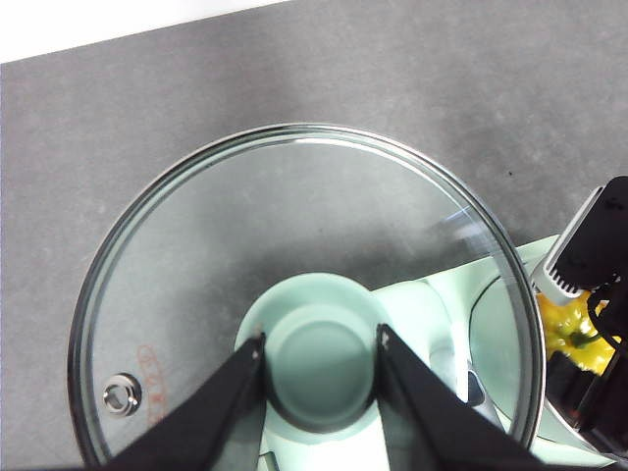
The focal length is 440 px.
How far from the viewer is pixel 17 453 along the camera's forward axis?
1.269 ft

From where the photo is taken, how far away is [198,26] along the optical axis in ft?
1.75

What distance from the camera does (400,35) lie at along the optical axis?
549 mm

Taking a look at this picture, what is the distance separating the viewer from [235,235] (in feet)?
0.54

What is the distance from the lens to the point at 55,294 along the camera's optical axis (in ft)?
1.41

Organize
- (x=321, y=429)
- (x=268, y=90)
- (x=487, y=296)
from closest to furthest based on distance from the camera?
(x=321, y=429) → (x=487, y=296) → (x=268, y=90)

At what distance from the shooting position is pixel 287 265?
0.17 meters

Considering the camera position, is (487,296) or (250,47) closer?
(487,296)

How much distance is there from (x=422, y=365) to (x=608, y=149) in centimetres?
53.7

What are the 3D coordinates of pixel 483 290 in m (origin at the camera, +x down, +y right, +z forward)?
(0.048, 0.141, 0.390)

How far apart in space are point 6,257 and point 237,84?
298mm

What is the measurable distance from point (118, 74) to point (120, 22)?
56 millimetres

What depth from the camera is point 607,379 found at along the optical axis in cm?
24.7

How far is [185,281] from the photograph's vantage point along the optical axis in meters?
0.16

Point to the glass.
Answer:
(246, 217)

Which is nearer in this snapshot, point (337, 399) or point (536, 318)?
point (337, 399)

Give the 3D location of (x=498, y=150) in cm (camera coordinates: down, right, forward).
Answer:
(-9.7, 20.1, 50.8)

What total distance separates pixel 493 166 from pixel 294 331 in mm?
453
